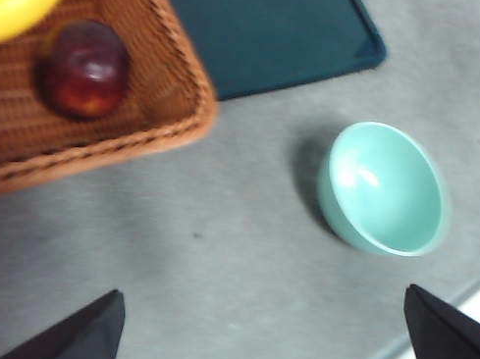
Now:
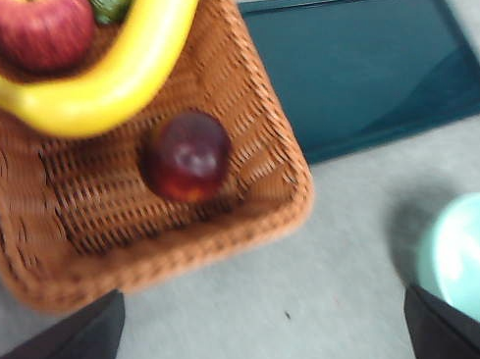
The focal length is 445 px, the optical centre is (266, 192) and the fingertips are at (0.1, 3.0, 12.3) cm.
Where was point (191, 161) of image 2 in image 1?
[88, 66]
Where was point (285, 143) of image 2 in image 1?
[185, 59]
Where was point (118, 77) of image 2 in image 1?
out of view
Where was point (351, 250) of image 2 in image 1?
[258, 179]
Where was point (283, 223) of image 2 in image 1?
[185, 131]
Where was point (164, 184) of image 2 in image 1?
[58, 90]
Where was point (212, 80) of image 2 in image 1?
[110, 7]
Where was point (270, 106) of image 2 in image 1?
[170, 25]
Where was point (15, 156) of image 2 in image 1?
out of view
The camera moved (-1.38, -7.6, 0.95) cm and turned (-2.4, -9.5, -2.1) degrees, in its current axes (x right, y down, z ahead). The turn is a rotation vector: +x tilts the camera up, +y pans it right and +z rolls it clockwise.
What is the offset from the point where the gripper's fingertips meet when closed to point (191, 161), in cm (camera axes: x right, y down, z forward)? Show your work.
In image 1: (88, 66)
Lens distortion: small
Without the rotation = (88, 66) rotated by (2.4, 9.5, 2.1) degrees = (172, 47)
Parallax in y = 47 - 161 = -114 px
Pixels from centre = 47 - 192 = -145 px
Depth = (focal length * move down - pixels from centre * move ahead) / parallax = (445 * (-7.6) - (-145) * 0.95) / (-114) = (-3382 - (-137.75)) / (-114) = -3244.25 / (-114) = 28.5 cm
Right of the camera = (x - centre x) * depth / focal length = (191 - 266) * 28.5 / 445 = -4.8 cm
Down from the camera = (y - centre y) * depth / focal length = (161 - 192) * 28.5 / 445 = -2.0 cm
From the fingertips = (right, down, depth) - fingertips = (-4.8, -2.0, 28.5) - (0.1, 3.0, 12.3) = (-4.9, -5.0, 16.2) cm
Between the fingers? no
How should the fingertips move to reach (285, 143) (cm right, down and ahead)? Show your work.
In image 1: (185, 59)
Lens distortion: small
Without the rotation = (185, 59) rotated by (2.4, 9.5, 2.1) degrees = (264, 39)
Parallax in y = 39 - 143 = -104 px
Pixels from centre = 39 - 192 = -153 px
Depth = (focal length * move down - pixels from centre * move ahead) / parallax = (445 * (-7.6) - (-153) * 0.95) / (-104) = (-3382 - (-145.35)) / (-104) = -3236.65 / (-104) = 31.1 cm
Right of the camera = (x - centre x) * depth / focal length = (285 - 266) * 31.1 / 445 = 1.3 cm
Down from the camera = (y - centre y) * depth / focal length = (143 - 192) * 31.1 / 445 = -3.4 cm
From the fingertips = (right, down, depth) - fingertips = (1.3, -3.4, 31.1) - (0.1, 3.0, 12.3) = (1.2, -6.4, 18.8) cm
Between the fingers? no
